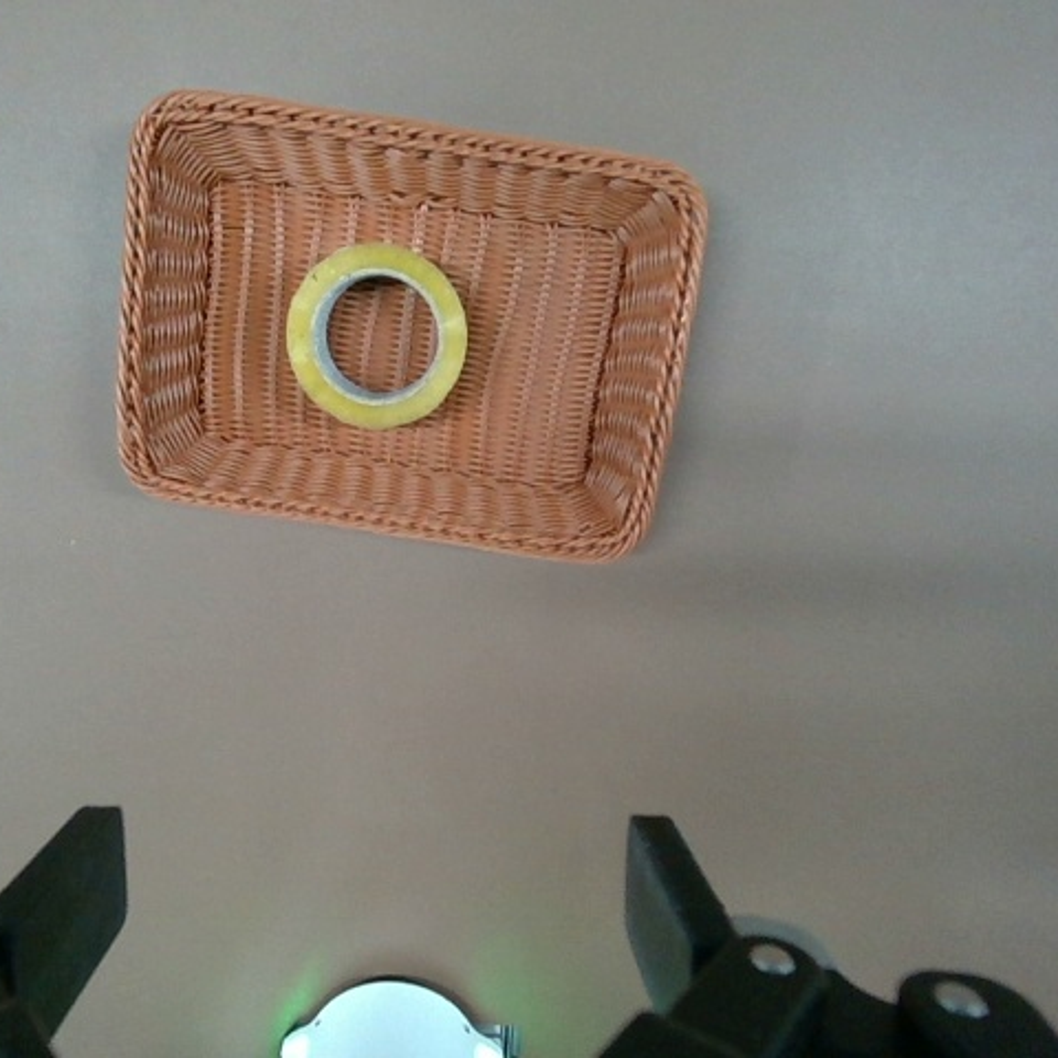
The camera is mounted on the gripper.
Moving the tape toward the basket seen at (x=402, y=131): up or down, as seen in the picture?
=> up
Does the basket seen at (x=402, y=131) have a width below 50 cm?
=> yep
